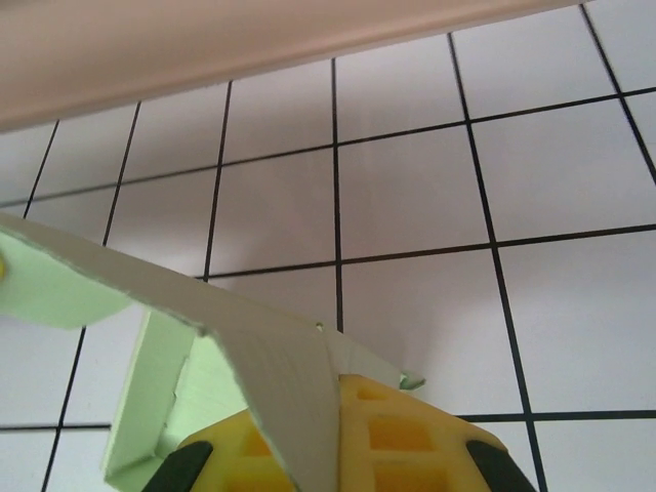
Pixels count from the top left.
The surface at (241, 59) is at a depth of 387 mm.
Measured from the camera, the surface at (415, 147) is 298 mm away.
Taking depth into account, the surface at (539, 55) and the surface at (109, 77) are 402 mm apart.
